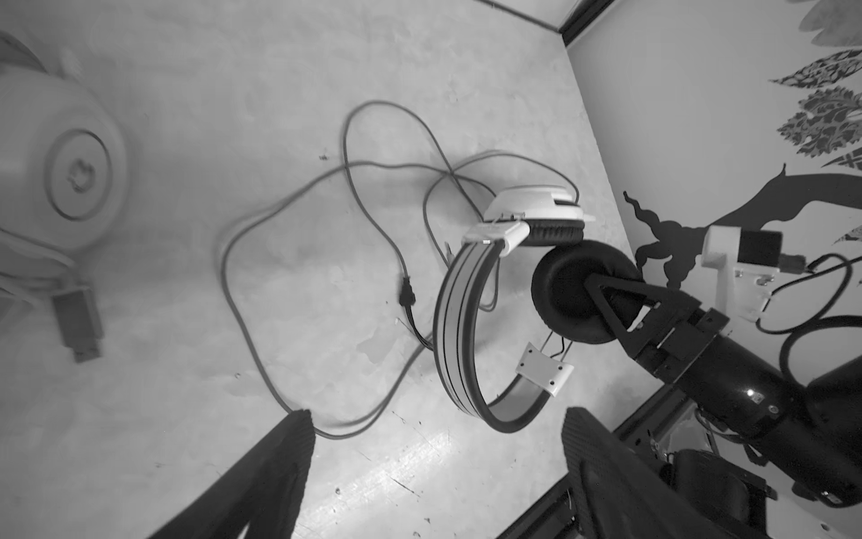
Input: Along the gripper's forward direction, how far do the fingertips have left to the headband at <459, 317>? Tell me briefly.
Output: Approximately 4 in.
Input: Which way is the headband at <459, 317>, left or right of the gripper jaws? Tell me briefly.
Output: Right.
